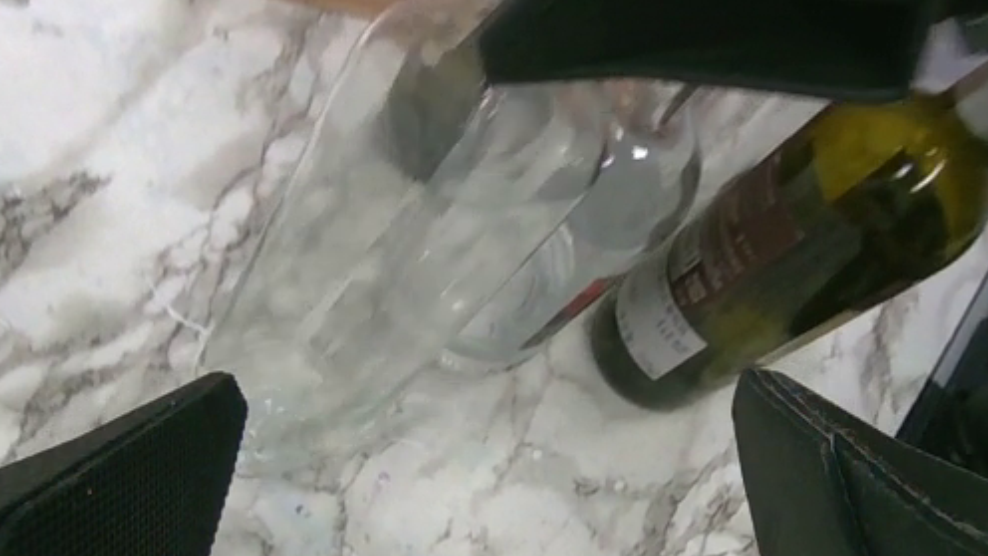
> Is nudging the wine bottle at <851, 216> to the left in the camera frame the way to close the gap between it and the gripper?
yes
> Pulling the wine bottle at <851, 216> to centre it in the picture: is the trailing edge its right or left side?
right
